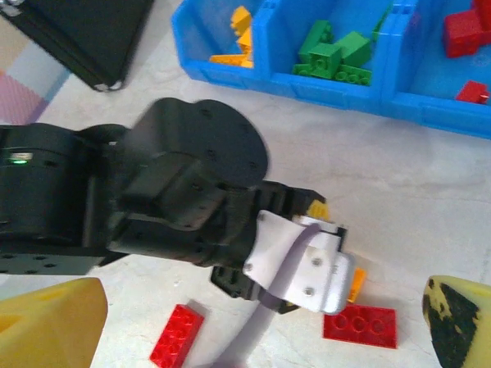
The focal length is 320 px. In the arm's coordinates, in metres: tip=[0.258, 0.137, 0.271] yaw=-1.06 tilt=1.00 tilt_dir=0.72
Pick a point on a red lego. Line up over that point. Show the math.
Red lego: at (370, 326)
Going straight down, the gripper lands at: (348, 331)
Gap right in the image ≈ 0.019 m
Gap up in the image ≈ 0.004 m
Image right, in the arm's axes = (cos(yaw), sin(yaw)) = (cos(-1.06), sin(-1.06)) = (0.489, -0.872)
Image up, in the arm's axes = (-sin(yaw), cos(yaw)) = (0.872, 0.489)
Move = gap right × image right + gap up × image up = 0.019 × (0.489, -0.872) + 0.004 × (0.872, 0.489) = (0.013, -0.015) m
Target = tip + move = (0.258, 0.137) + (0.013, -0.015) = (0.271, 0.122) m
Distance to move = √(0.013² + (-0.015)²) = 0.01985 m
Lined up before moving (within 0.02 m)? 0.01985 < 0.02, so yes
